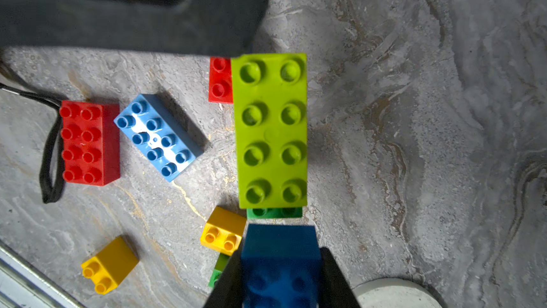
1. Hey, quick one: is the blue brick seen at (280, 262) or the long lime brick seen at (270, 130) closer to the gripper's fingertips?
blue brick
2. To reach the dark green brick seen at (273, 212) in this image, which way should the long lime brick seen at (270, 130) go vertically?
down
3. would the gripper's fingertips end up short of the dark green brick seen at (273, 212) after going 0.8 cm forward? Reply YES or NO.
YES
